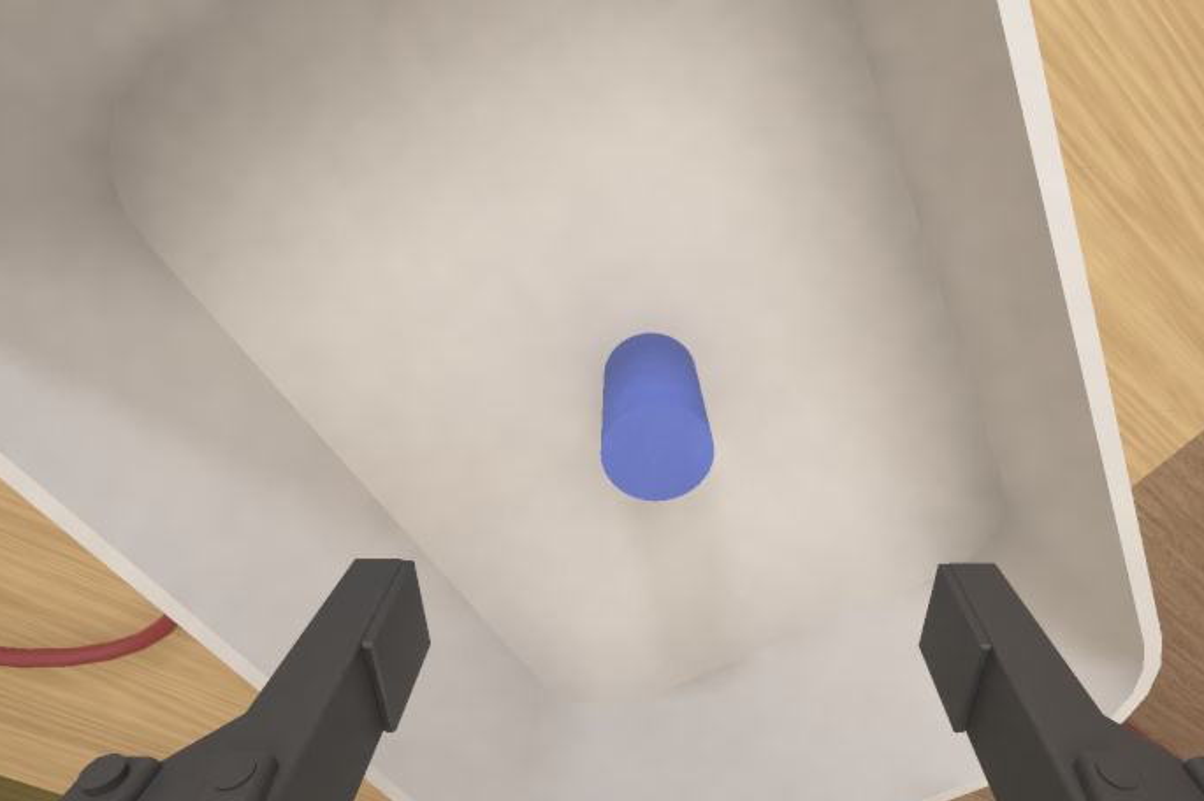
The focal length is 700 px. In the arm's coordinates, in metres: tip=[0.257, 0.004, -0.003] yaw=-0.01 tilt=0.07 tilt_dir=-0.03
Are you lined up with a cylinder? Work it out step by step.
Cylinder: at (654, 418)
Going straight down, the gripper lands at: (659, 434)
Offset right in the picture ≈ -0.001 m
Offset up in the picture ≈ 0.004 m
Picture right, in the arm's axes = (cos(yaw), sin(yaw)) = (cos(-0.01), sin(-0.01)) = (1.000, -0.010)
Picture up, in the arm's axes = (-sin(yaw), cos(yaw)) = (0.010, 1.000)
Move = offset right × picture right + offset up × picture up = -0.001 × (1.000, -0.010) + 0.004 × (0.010, 1.000) = (-0.001, 0.004) m
New position = tip + move = (0.257, 0.004) + (-0.001, 0.004) = (0.256, 0.008) m
Length of the move = √((-0.001)² + 0.004²) = 0.004 m
Lined up (within 0.02 m)? 0.004 < 0.02, so yes
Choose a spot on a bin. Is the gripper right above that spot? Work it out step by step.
Bin: at (442, 325)
Going straight down, the gripper lands at: (659, 434)
Offset right in the picture ≈ -0.063 m
Offset up in the picture ≈ 0.011 m
Picture right, in the arm's axes = (cos(yaw), sin(yaw)) = (cos(-0.01), sin(-0.01)) = (1.000, -0.010)
Picture up, in the arm's axes = (-sin(yaw), cos(yaw)) = (0.010, 1.000)
Move = offset right × picture right + offset up × picture up = -0.063 × (1.000, -0.010) + 0.011 × (0.010, 1.000) = (-0.063, 0.012) m
New position = tip + move = (0.257, 0.004) + (-0.063, 0.012) = (0.194, 0.016) m
Length of the move = √((-0.063)² + 0.012²) = 0.064 m
Lined up (within 0.02 m)? 0.064 ≥ 0.02, so no
